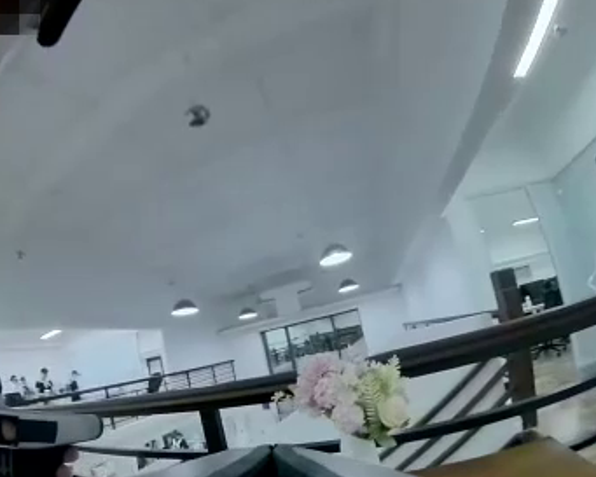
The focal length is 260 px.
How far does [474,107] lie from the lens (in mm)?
1449

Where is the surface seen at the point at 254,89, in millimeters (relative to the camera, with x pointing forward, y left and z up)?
(2580, 401, 1484)

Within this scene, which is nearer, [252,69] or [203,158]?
[252,69]

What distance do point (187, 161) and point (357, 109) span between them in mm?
2036

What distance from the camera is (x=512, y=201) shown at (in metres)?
3.03

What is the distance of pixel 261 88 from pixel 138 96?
3.757 feet

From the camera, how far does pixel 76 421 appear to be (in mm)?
145

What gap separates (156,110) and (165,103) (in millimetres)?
113

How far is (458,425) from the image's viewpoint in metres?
0.52

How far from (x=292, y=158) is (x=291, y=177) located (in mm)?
339

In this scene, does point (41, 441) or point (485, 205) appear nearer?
point (41, 441)

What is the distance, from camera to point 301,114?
2986 mm

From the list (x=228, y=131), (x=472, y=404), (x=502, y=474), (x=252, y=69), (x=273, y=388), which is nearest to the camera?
(x=502, y=474)

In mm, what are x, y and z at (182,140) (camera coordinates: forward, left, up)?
(2812, 1227, 1122)

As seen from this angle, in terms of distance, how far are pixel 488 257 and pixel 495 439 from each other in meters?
1.90

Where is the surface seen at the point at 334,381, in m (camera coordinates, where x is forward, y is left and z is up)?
(0.337, -0.056, -0.200)

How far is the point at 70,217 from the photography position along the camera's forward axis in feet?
9.51

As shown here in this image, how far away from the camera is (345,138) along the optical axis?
3431 millimetres

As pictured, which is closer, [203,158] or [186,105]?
[186,105]

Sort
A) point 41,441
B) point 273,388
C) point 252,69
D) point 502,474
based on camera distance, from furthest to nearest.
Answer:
point 252,69
point 273,388
point 502,474
point 41,441

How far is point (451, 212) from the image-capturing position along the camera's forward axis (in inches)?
117.71

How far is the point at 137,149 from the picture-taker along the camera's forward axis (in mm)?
2665

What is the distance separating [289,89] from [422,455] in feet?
11.39
